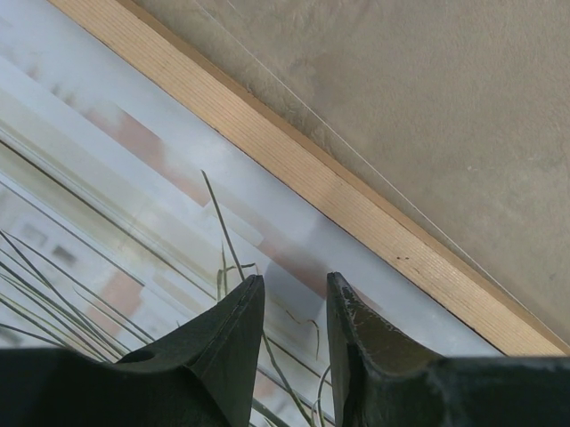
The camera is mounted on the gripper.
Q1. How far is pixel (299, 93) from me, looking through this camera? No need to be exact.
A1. roughly 0.16 metres

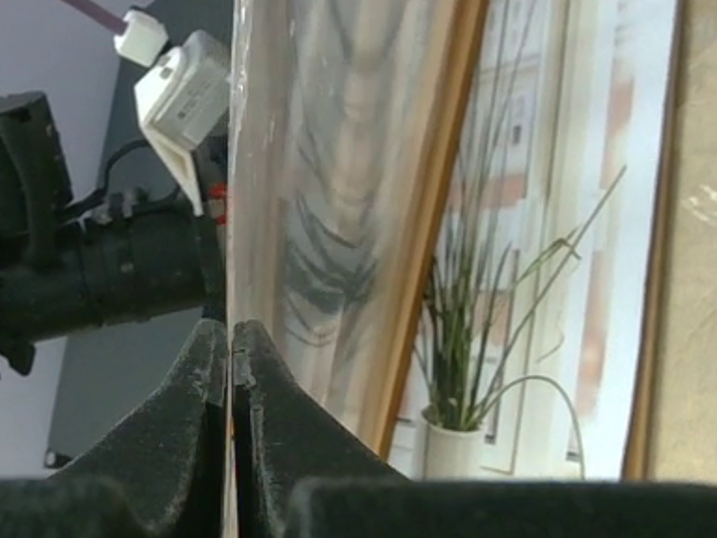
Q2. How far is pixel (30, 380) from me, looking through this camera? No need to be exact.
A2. roughly 0.77 metres

